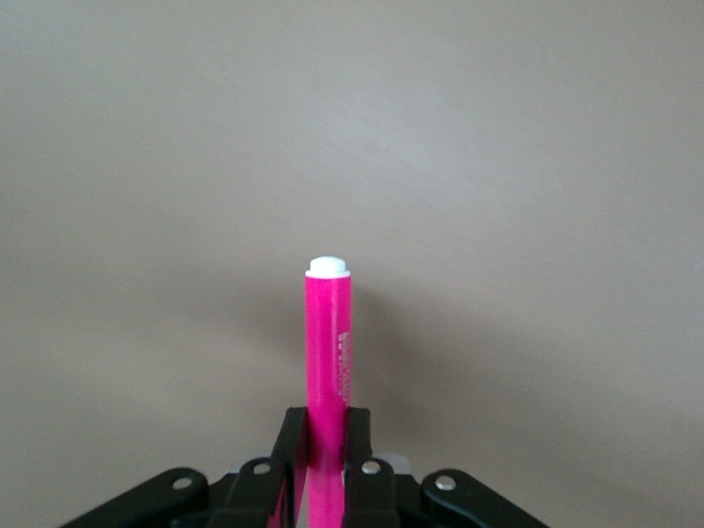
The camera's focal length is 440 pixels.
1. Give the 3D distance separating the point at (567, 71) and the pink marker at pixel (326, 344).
About 0.195m apart.
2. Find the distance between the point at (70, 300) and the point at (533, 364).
The distance is about 0.273m.
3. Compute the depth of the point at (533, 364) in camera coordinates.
I'd estimate 0.245m.
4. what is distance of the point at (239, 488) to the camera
Maybe 0.108m.
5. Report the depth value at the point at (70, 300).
Its depth is about 0.265m.
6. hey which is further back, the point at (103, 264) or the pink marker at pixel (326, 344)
The point at (103, 264) is the farther one.
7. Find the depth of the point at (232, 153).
The point at (232, 153) sits about 0.248m away.
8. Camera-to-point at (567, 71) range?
Estimated at 0.229m.
